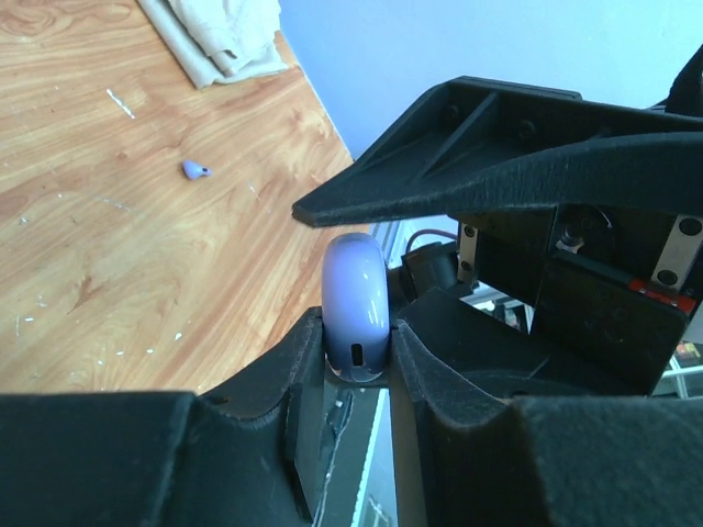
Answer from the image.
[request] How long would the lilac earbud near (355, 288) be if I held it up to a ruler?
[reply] 44 mm
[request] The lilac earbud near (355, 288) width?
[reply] 19 mm
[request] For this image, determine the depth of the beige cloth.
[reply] 426 mm
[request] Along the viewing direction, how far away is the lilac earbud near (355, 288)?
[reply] 121 mm
